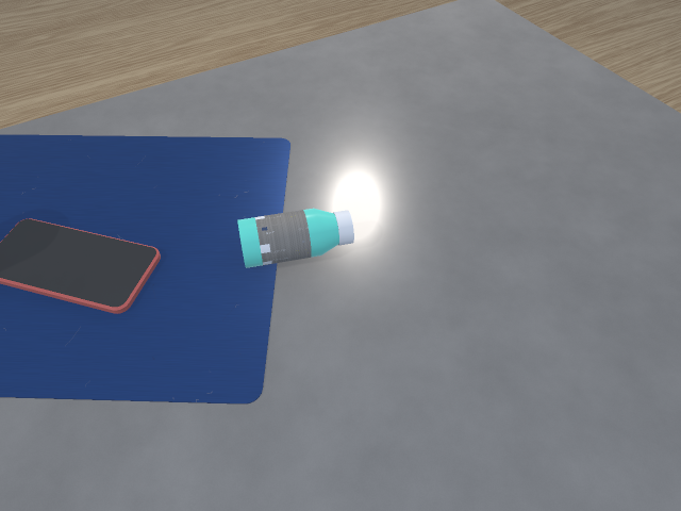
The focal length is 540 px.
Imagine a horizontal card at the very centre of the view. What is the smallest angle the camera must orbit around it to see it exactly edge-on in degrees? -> 50 deg.
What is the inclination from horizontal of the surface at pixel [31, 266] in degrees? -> 0 deg.
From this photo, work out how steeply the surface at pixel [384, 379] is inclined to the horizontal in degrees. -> 0 deg.
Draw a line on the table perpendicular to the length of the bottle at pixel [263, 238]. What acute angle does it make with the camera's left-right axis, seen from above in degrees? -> 76 deg.
